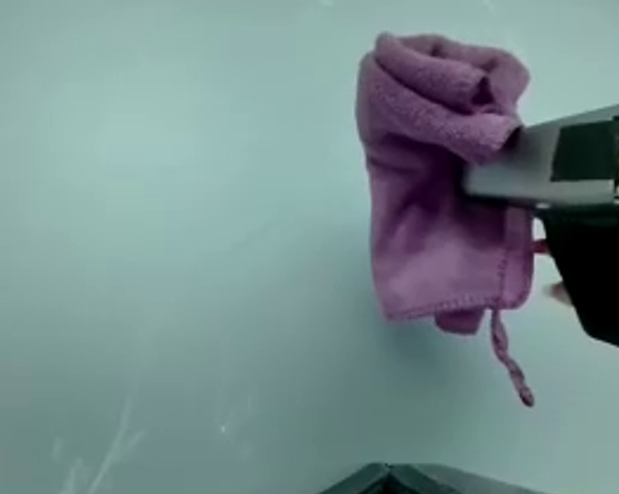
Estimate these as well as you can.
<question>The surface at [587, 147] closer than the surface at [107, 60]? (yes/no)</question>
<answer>yes</answer>
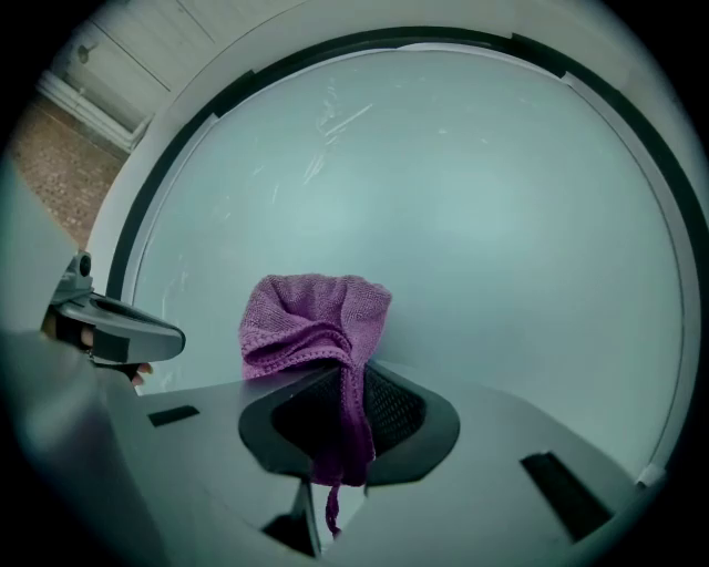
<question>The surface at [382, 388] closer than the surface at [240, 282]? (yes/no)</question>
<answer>yes</answer>
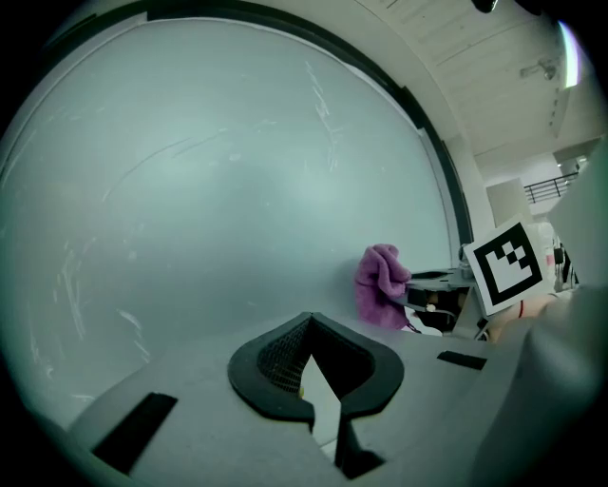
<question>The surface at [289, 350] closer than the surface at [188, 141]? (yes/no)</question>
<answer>yes</answer>
